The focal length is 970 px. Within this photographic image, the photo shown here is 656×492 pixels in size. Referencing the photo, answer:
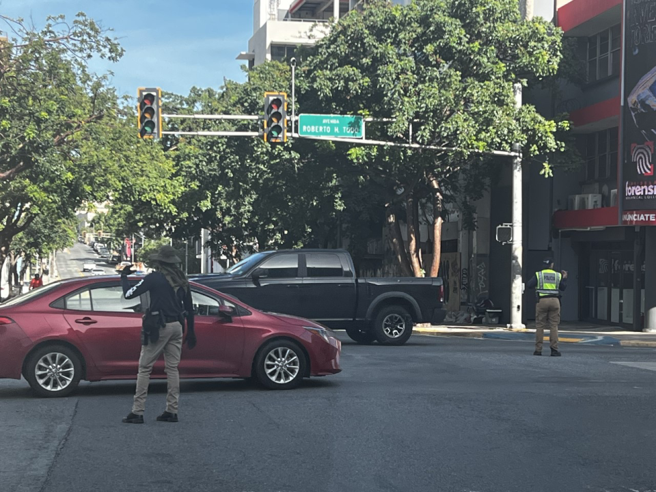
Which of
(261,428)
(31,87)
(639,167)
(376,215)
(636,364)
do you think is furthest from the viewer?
(376,215)

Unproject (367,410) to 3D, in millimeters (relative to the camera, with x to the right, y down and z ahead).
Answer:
(428, 1760, 10359)

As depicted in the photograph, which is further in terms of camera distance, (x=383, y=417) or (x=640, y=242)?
(x=640, y=242)

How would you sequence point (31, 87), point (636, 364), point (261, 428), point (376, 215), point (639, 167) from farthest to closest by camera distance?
point (376, 215) → point (31, 87) → point (639, 167) → point (636, 364) → point (261, 428)

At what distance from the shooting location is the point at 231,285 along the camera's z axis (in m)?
18.8

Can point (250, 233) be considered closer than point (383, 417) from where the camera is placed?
No

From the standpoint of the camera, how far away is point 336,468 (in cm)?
751

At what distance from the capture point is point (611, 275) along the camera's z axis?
30422 millimetres

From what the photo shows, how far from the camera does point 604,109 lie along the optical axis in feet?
92.5

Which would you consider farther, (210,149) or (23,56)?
(210,149)

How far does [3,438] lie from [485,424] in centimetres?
458

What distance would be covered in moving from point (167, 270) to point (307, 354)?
9.66 ft

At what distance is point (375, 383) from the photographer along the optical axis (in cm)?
1265

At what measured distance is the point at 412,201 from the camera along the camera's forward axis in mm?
31906

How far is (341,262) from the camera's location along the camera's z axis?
19.5 m

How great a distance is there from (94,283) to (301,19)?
229 ft

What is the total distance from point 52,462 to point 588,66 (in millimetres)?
26675

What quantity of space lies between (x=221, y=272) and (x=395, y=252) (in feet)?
43.2

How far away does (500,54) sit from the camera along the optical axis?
1160 inches

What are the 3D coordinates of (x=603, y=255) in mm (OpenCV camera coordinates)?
(8801, 295, 30953)

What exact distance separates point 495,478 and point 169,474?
2446 mm

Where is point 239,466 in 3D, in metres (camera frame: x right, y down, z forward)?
(-0.69, 1.72, 7.56)

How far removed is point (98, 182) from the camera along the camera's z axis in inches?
1319
